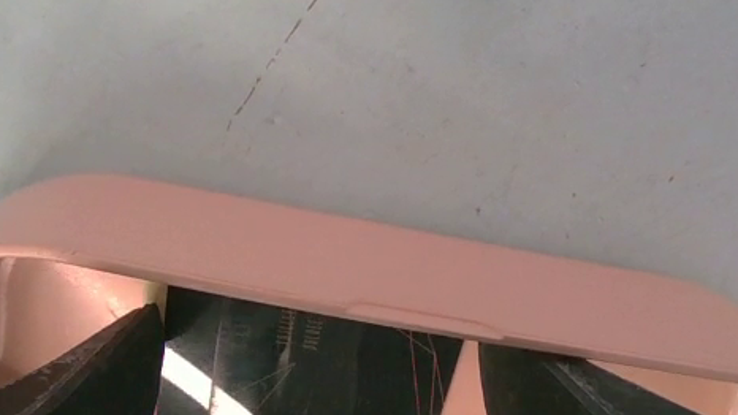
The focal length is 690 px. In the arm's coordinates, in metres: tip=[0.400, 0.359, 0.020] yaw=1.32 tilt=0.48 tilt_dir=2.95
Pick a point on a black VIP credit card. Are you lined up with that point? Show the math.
Black VIP credit card: at (303, 395)
Where the gripper would land: (318, 320)
Offset right in the picture ≈ -0.003 m
Offset up in the picture ≈ -0.020 m
Picture right, in the arm's axes = (cos(yaw), sin(yaw)) = (cos(1.32), sin(1.32)) = (0.248, 0.969)
Picture up, in the arm's axes = (-sin(yaw), cos(yaw)) = (-0.969, 0.248)
Move = offset right × picture right + offset up × picture up = -0.003 × (0.248, 0.969) + (-0.020) × (-0.969, 0.248) = (0.019, -0.008) m
New position = tip + move = (0.400, 0.359) + (0.019, -0.008) = (0.419, 0.351) m
Distance to move = √(0.019² + (-0.008)²) = 0.021 m
Lined up (within 0.02 m)? 0.021 ≥ 0.02, so no
